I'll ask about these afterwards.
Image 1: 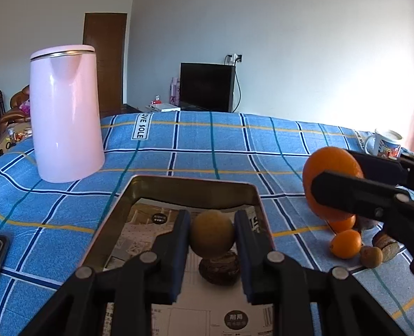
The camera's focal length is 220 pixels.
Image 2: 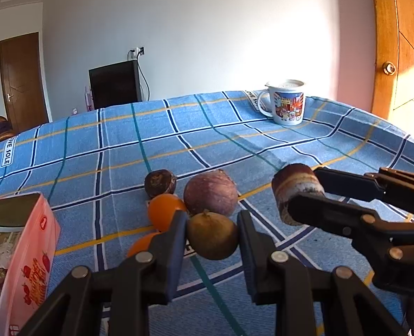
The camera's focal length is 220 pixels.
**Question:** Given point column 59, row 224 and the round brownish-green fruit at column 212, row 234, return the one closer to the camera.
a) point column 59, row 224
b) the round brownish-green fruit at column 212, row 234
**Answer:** b

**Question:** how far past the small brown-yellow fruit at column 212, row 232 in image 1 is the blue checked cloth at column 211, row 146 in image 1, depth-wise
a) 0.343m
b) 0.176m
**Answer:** a

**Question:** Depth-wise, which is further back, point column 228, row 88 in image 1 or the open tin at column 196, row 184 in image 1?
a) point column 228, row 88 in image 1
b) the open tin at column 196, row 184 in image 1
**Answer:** a

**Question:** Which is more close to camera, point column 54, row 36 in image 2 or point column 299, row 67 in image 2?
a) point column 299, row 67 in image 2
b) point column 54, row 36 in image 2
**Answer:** a

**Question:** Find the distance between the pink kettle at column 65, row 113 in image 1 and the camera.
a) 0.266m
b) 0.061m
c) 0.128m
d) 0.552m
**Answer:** a

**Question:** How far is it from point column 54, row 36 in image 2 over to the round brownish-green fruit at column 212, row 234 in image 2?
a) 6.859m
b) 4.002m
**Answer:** b

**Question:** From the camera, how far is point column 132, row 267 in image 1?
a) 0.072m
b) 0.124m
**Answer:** a

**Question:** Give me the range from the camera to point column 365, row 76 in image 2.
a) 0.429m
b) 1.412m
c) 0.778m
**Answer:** c

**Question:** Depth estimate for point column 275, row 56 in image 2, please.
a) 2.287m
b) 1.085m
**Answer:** b

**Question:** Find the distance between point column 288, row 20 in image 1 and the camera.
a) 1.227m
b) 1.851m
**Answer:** a

